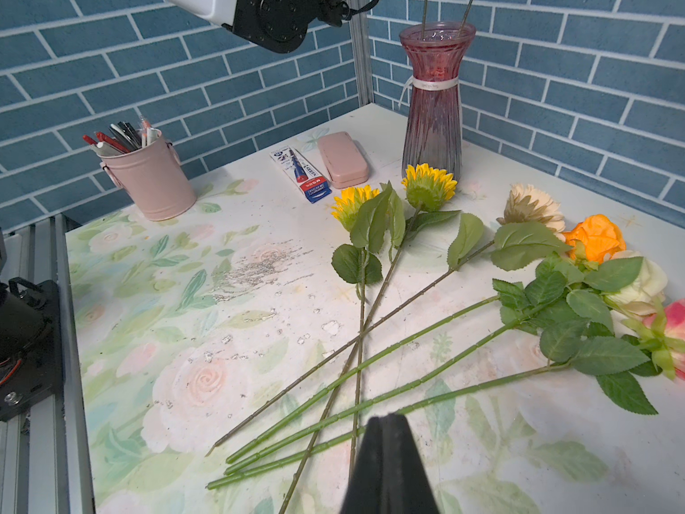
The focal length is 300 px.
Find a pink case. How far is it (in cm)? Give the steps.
Location: (344, 161)
Opposite edges: (325, 165), (360, 153)
Size in the image = √((360 - 325)² + (165 - 153)²) = 37 px
True size ≈ 7.1 cm
Distance = focal length × true size / size in the image = 300 × 7.1 / 37 = 57.6 cm
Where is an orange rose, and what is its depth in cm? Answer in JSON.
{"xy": [597, 233], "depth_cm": 36.5}
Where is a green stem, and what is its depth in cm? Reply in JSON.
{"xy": [282, 423], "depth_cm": 29.2}
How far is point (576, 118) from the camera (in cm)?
49.2
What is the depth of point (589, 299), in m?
0.33
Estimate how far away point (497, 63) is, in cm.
54.4
